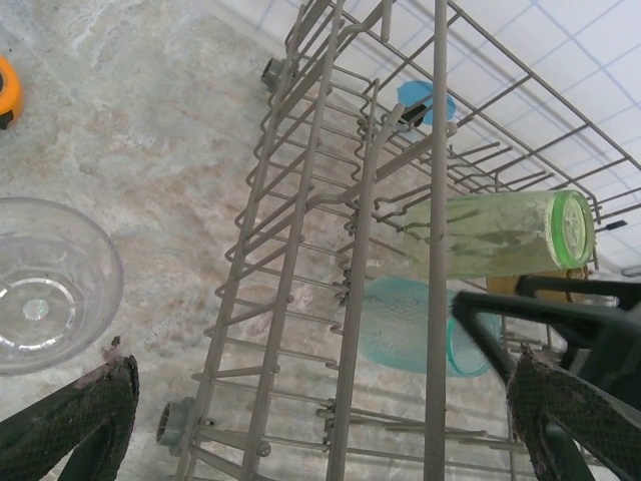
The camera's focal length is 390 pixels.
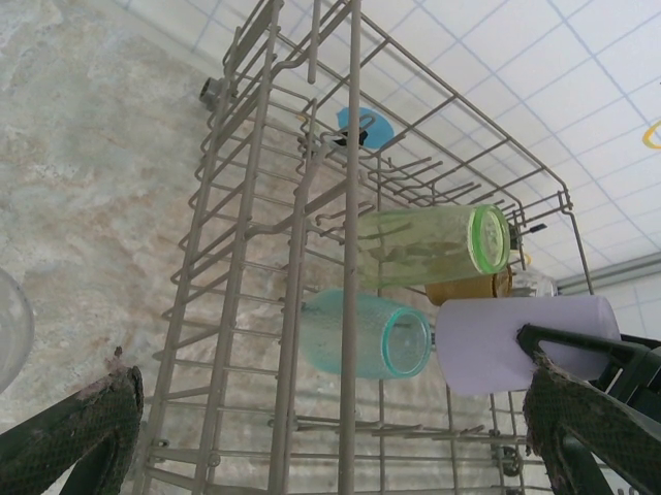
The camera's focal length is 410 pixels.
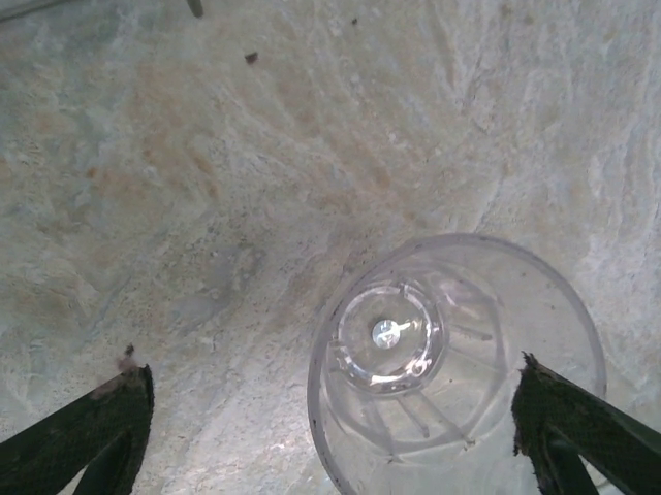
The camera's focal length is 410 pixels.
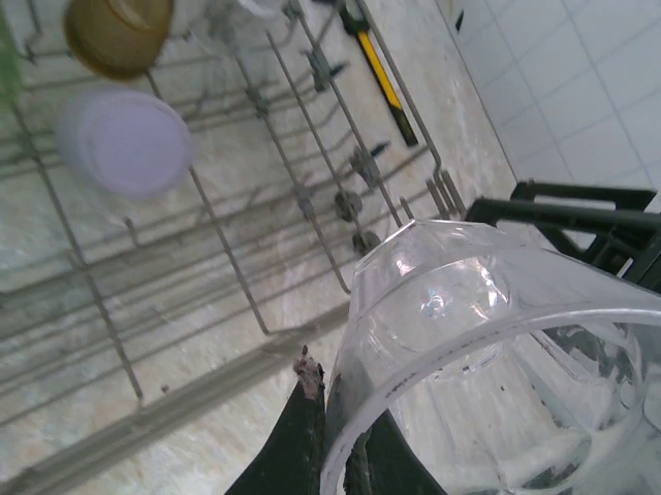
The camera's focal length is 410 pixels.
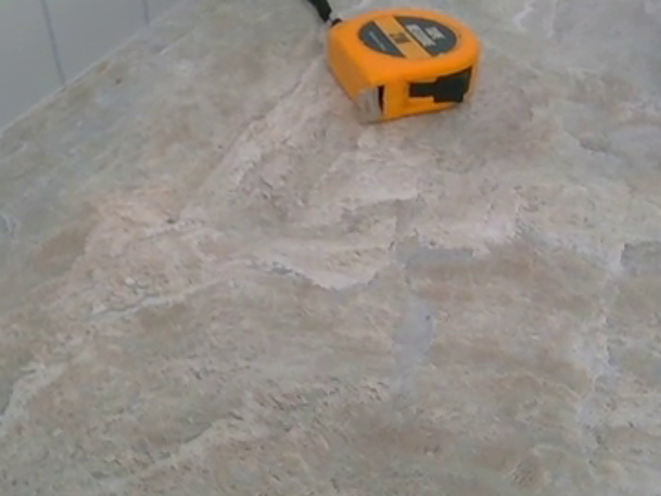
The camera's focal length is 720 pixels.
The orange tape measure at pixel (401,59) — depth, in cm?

Approx. 28.3 cm

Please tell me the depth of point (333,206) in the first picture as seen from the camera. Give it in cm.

Approx. 41.2 cm

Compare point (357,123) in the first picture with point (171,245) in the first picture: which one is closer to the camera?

Point (171,245) in the first picture

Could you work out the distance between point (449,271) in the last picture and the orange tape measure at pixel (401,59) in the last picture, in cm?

Approx. 10.2 cm

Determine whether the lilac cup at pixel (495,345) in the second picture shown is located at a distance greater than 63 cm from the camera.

No

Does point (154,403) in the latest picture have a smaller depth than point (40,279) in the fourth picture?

Yes

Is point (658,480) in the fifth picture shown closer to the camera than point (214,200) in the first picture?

Yes

